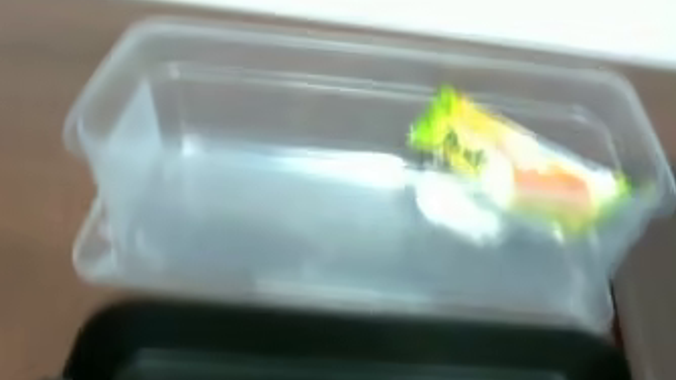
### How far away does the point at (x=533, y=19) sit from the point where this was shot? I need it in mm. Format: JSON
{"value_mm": 626}

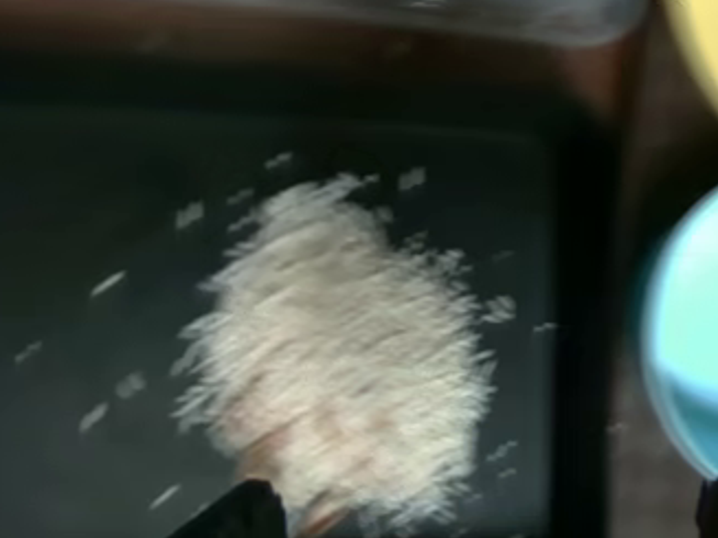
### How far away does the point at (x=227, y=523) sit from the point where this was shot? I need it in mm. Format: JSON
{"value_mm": 83}

